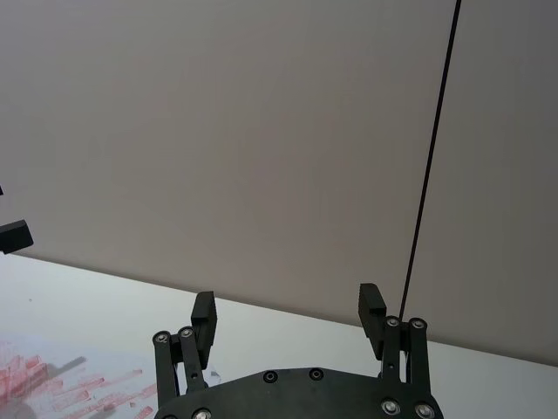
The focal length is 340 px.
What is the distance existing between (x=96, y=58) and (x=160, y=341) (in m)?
0.43

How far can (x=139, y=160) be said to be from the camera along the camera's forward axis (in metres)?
0.49

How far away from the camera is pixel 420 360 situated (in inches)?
4.94

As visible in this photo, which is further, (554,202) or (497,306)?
(497,306)

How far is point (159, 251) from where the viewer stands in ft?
1.80

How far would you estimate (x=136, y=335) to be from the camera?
0.45 metres

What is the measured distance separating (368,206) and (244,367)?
24.3cm

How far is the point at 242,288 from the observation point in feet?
1.72

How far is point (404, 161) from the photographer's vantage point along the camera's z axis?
36.9cm

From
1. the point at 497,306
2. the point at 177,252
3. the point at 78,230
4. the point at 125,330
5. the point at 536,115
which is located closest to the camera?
the point at 536,115

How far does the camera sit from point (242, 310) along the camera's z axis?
50.8 cm

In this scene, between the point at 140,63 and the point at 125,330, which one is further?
the point at 125,330

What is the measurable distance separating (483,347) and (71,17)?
669 mm

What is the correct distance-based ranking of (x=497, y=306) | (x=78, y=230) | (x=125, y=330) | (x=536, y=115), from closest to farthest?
(x=536, y=115), (x=497, y=306), (x=125, y=330), (x=78, y=230)

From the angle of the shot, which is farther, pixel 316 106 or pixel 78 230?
pixel 78 230

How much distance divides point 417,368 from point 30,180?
0.67 metres

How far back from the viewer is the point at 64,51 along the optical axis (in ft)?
1.48

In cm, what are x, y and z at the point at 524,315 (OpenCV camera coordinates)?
(28.9, 12.4, 39.8)

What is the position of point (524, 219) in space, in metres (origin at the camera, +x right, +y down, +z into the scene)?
(0.257, 0.010, 0.354)

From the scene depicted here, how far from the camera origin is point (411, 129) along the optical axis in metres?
0.35

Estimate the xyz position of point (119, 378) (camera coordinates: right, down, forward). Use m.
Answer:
(-0.181, 0.193, 0.390)

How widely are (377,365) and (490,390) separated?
0.12 meters

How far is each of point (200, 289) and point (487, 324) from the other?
1.331ft
